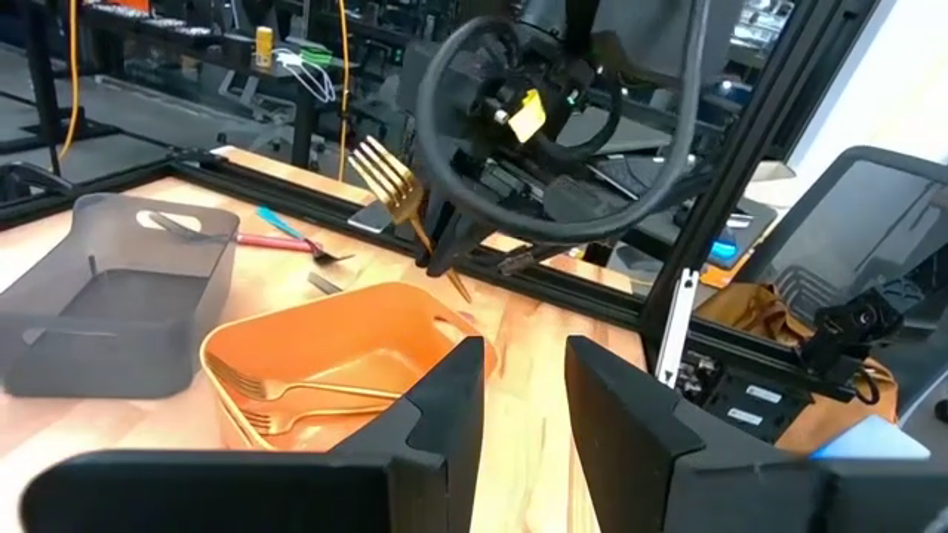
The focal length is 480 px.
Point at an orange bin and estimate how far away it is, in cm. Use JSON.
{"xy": [363, 339], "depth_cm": 45.9}
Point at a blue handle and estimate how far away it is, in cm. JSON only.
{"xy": [264, 213], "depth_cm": 66.8}
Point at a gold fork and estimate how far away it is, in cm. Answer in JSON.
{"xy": [393, 178], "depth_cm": 26.4}
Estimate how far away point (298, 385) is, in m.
0.409
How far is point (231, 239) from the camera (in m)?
0.450
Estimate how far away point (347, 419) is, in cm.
40.0
